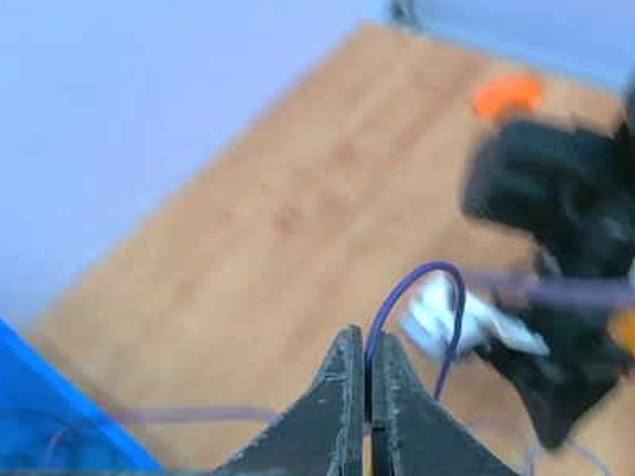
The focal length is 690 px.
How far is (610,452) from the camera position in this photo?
54.1 centimetres

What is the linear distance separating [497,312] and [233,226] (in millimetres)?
411

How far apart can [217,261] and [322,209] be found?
0.130 m

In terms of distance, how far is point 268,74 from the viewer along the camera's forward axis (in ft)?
2.931

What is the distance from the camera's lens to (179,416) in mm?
641

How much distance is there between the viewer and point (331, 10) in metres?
0.947

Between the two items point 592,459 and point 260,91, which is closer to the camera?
point 592,459

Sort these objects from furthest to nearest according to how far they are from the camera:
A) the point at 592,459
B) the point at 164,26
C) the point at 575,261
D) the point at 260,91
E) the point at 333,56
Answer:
1. the point at 333,56
2. the point at 260,91
3. the point at 164,26
4. the point at 592,459
5. the point at 575,261

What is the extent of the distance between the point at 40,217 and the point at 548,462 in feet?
1.747

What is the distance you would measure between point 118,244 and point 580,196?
0.559m

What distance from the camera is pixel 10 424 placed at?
2.137ft

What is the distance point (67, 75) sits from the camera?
2.215 ft

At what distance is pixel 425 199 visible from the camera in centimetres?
76.3

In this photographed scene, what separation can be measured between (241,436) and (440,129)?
43.7 centimetres

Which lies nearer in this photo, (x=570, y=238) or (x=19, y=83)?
(x=570, y=238)

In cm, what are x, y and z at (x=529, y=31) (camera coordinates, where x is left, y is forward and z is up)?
(-29.8, 95.2, 29.0)

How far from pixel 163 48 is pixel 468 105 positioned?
1.209 feet

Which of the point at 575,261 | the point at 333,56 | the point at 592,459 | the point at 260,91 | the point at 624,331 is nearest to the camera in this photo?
the point at 575,261

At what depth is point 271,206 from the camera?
800mm

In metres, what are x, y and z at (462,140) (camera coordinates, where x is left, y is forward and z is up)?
(-0.174, 0.816, 0.116)

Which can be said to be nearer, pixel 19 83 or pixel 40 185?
pixel 19 83

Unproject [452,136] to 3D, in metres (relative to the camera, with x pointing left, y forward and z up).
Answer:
(-0.164, 0.825, 0.123)

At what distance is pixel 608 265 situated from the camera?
40.1 cm
